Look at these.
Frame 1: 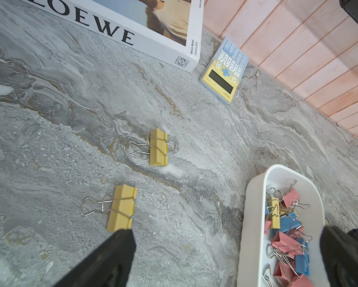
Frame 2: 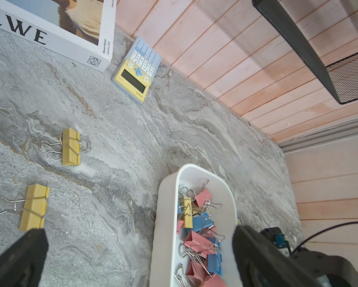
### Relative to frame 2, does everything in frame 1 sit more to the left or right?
right

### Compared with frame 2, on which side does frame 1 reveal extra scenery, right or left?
left

